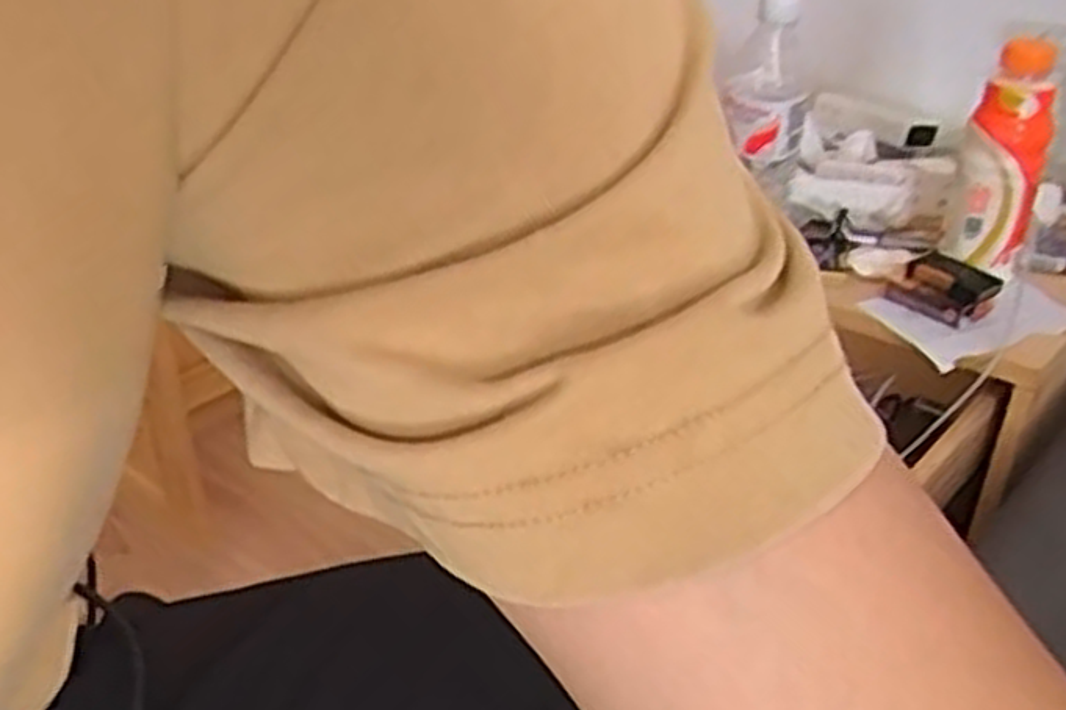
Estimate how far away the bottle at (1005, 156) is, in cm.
89.2
